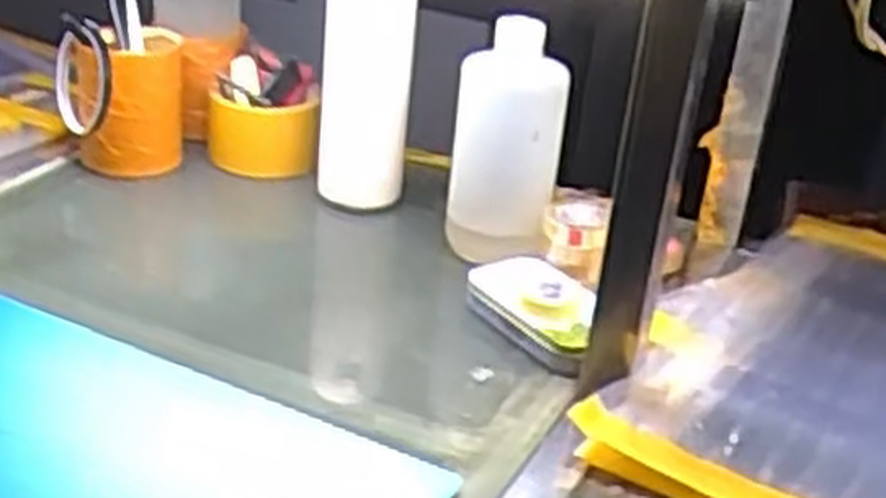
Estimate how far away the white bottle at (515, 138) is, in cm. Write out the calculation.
Endpoints: (518, 13), (490, 262)
Real size ~ 17.3 cm
Size in pixels = sqrt((518 - 490)**2 + (262 - 13)**2) = 251 px
Focal length ~ 1220 px
Distance from the camera = focal length * real size / size in pixels = 1220 * 17.3 / 251 = 84.1 cm
